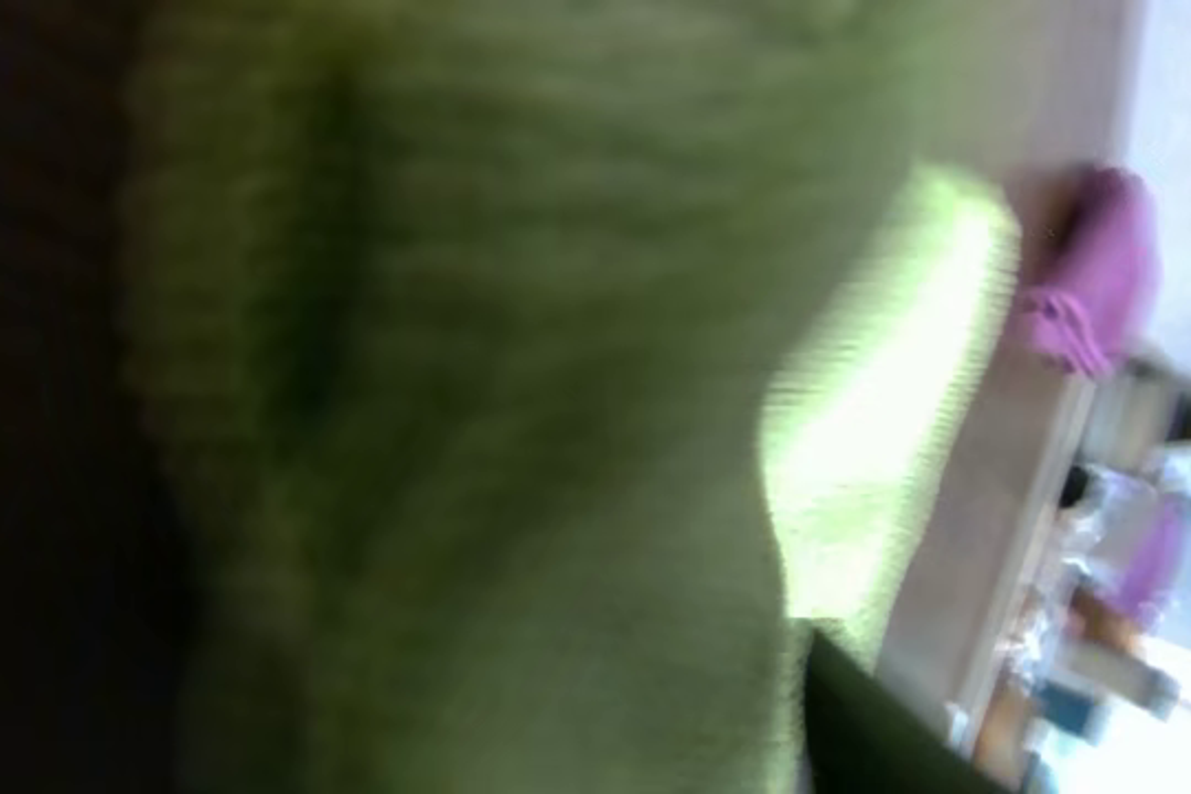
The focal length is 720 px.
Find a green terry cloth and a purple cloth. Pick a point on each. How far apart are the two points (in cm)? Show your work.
Green terry cloth: at (523, 296), depth ≈ 7.0 cm
Purple cloth: at (1077, 320), depth ≈ 43.2 cm
Gap in the image plane ≈ 29.8 cm
Depth gap = 43.2 - 7.0 = 36.2 cm
Straight-line distance = √(gap in the image plane² + depth gap²) = √(29.8² + 36.2²) = 46.9 cm
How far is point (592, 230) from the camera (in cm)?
7.3
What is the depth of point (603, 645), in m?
0.070
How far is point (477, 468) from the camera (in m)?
0.068
